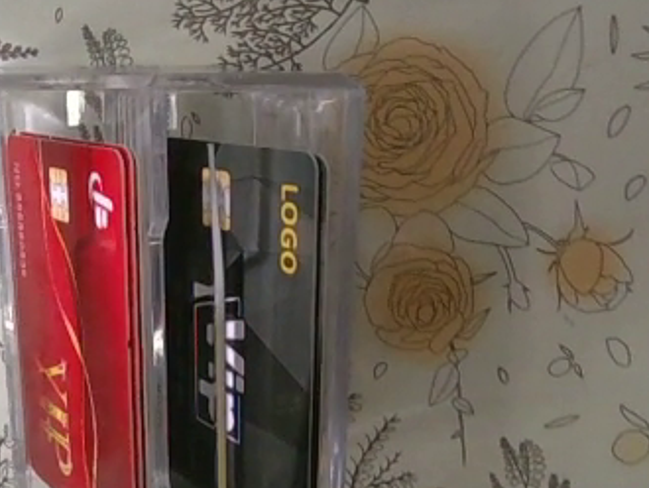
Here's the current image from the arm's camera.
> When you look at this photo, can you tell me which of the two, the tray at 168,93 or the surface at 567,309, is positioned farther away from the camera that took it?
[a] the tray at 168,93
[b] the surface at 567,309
[b] the surface at 567,309
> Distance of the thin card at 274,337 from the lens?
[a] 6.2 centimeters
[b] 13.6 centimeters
[b] 13.6 centimeters
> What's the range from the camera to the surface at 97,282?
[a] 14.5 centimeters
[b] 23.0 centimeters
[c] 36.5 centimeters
[a] 14.5 centimeters
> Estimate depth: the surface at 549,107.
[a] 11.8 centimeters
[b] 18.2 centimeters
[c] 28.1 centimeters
[b] 18.2 centimeters
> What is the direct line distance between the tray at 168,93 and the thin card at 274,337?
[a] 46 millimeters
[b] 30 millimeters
[a] 46 millimeters
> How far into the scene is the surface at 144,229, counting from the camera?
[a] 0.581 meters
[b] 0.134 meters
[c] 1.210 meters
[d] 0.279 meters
[b] 0.134 meters
